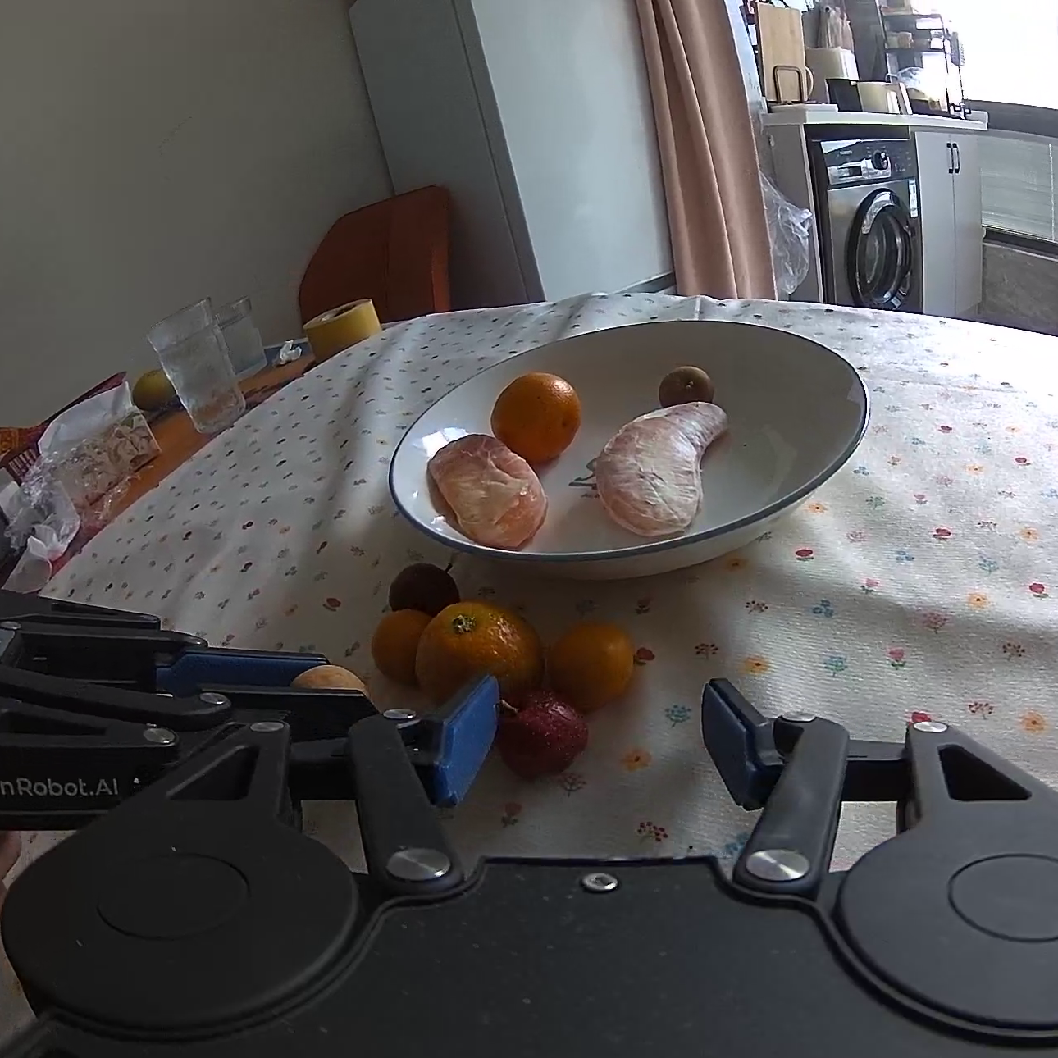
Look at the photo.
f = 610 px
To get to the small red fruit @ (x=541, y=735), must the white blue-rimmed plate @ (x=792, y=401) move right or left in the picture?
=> left
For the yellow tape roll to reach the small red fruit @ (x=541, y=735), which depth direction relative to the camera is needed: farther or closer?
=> closer
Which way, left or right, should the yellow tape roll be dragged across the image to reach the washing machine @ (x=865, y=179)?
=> right
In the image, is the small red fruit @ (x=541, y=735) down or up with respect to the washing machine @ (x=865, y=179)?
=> down
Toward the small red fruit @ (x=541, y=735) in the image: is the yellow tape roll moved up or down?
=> down
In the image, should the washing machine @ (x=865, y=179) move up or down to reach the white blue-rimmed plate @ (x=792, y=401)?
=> down
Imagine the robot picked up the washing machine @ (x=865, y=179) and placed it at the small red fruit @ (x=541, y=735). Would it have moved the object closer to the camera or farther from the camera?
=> closer
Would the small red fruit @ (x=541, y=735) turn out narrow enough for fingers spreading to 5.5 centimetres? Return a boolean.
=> true
